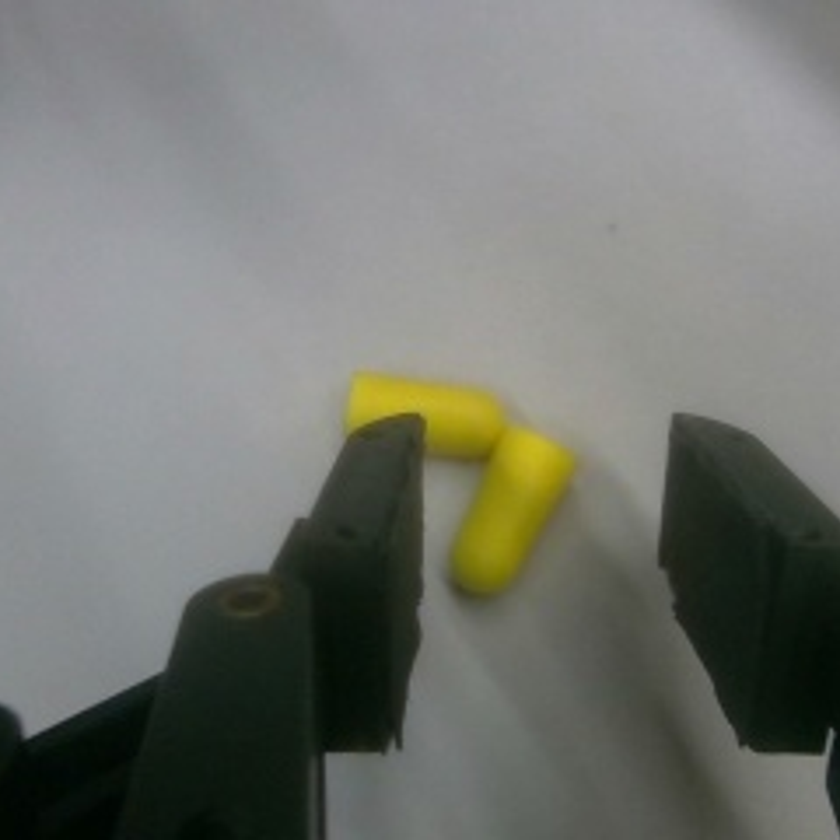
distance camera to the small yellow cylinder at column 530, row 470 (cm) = 12
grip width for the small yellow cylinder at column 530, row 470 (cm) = 1
